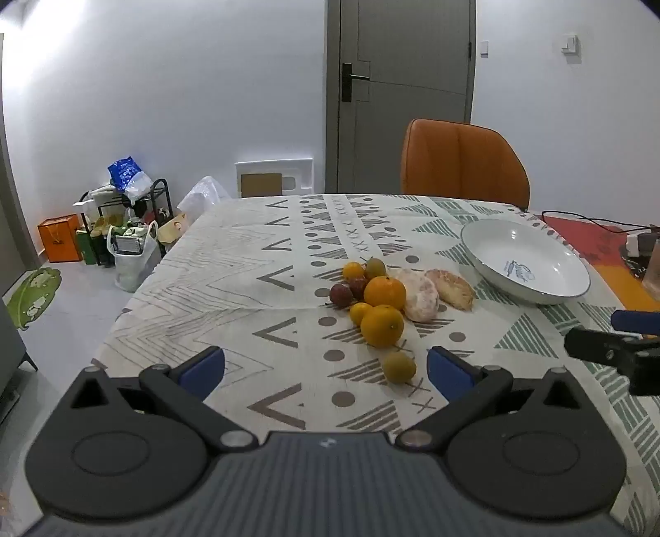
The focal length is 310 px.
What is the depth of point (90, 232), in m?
1.565
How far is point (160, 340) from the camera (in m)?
0.269
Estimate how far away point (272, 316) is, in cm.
30.7
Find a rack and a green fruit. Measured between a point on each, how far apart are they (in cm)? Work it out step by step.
Rack: pixel (159, 187), depth ≈ 164.2 cm
Green fruit: pixel (399, 368), depth ≈ 23.3 cm
Difference across the image ≈ 126.2 cm
Depth difference = 164.2 - 23.3 = 140.9 cm
Total distance = sqrt(difference across the image^2 + depth difference^2) = sqrt(126.2^2 + 140.9^2) = 189.2 cm
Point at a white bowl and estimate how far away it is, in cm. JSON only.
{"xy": [530, 265], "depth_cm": 39.0}
